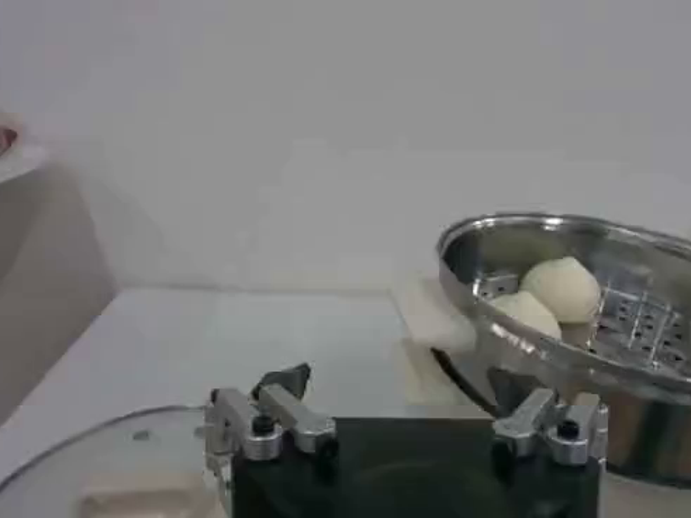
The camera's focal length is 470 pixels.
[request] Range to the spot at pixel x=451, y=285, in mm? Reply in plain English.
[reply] From the viewpoint of this photo, the spot at pixel x=451, y=285 is 334 mm away.
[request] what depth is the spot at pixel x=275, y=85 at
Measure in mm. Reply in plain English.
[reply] The camera sees the spot at pixel x=275, y=85 at a depth of 630 mm.
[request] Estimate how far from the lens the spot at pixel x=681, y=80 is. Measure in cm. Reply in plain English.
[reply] Along the camera's viewing axis, the spot at pixel x=681, y=80 is 61 cm out.
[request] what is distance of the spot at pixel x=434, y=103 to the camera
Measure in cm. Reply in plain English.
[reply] The spot at pixel x=434, y=103 appears at a camera distance of 63 cm.
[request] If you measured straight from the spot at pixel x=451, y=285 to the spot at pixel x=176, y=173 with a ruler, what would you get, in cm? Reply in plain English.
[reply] The distance of the spot at pixel x=451, y=285 from the spot at pixel x=176, y=173 is about 50 cm.
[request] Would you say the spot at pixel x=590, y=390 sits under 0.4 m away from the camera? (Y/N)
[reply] Y
